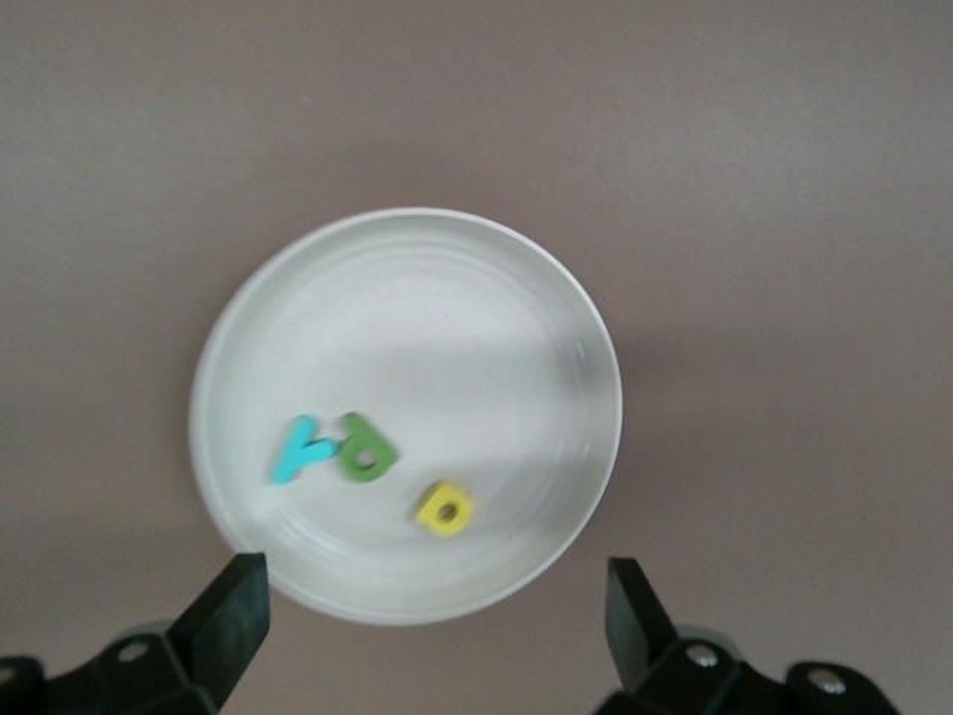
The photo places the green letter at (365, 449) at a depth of 283 millimetres.
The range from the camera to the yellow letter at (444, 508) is 299 millimetres.
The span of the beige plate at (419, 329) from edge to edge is 200 millimetres.
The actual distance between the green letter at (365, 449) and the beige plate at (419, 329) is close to 64 millimetres.
